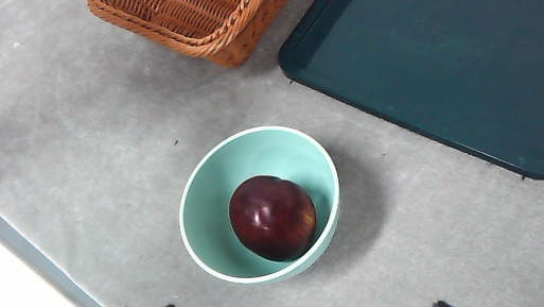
Query: I'd like to know the width of the plum.
Result: 2.5 inches wide.
Query: Depth estimate for the bowl, please.
Result: Close to 14.4 inches.
